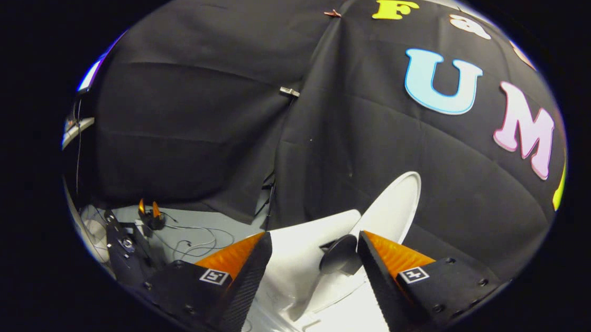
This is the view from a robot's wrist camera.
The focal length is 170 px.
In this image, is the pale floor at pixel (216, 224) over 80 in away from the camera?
No
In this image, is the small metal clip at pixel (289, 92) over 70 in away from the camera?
No
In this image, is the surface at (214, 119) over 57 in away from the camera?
No
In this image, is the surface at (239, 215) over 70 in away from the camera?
No
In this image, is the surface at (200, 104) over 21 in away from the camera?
Yes
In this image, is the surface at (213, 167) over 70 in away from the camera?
No
